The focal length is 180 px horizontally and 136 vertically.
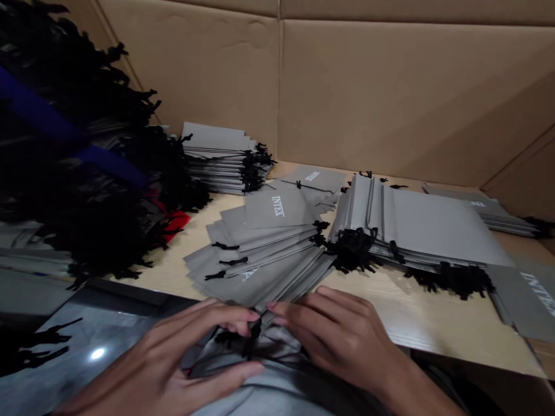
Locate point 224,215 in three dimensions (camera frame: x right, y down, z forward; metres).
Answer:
(-0.119, 0.023, 0.434)

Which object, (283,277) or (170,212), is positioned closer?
(283,277)

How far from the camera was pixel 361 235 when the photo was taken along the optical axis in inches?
9.83

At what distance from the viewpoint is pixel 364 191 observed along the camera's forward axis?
0.308 m

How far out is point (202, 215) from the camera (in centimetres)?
43.4

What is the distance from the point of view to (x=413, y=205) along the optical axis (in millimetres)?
309

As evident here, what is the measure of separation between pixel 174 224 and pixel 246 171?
0.226 metres

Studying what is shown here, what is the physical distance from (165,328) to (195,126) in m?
0.616

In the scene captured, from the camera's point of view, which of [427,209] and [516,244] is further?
[516,244]

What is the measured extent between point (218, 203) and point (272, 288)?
308mm

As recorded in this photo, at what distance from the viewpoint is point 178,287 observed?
0.988ft

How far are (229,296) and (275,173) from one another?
1.519 ft

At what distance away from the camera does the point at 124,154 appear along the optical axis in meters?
0.281

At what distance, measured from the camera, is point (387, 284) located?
0.295 meters

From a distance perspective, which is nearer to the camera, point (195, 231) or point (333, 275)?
point (333, 275)

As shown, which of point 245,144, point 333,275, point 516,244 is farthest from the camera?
point 245,144

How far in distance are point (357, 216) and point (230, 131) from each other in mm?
529

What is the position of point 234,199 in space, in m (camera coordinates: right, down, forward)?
(-0.109, -0.030, 0.488)

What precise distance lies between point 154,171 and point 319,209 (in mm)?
347

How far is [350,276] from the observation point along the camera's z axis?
12.00 inches

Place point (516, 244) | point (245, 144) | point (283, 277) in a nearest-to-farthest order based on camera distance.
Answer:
1. point (283, 277)
2. point (516, 244)
3. point (245, 144)

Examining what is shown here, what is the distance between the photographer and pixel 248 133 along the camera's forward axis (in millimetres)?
643

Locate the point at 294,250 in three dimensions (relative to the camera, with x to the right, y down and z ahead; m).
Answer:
(0.033, 0.104, 0.334)
